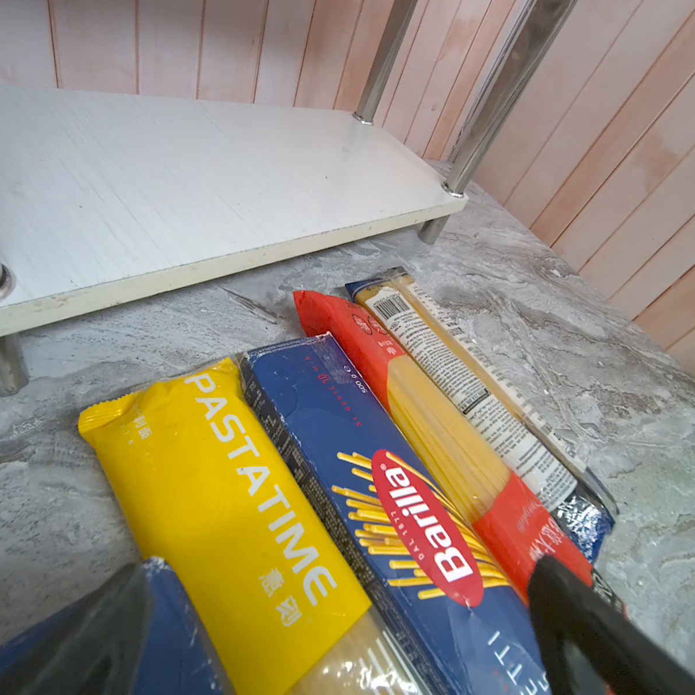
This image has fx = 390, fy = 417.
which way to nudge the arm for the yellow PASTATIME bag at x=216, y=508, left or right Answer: left
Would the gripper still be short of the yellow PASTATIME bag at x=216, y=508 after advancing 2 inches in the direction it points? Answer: yep
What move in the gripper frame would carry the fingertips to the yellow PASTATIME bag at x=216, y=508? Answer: left by 2.2 inches, then down by 2.1 inches, then forward by 2.9 inches
